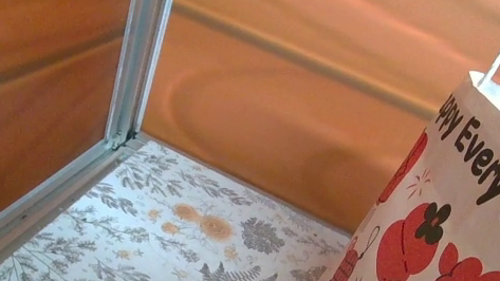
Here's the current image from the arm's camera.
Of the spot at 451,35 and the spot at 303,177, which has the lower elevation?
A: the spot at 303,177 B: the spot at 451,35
A
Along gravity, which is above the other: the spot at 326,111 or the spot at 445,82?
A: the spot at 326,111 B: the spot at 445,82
B
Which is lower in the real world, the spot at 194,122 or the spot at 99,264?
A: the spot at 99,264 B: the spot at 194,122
A
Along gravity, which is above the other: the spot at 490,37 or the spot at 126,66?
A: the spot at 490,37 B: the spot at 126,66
A
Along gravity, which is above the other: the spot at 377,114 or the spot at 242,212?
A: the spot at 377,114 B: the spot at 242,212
A
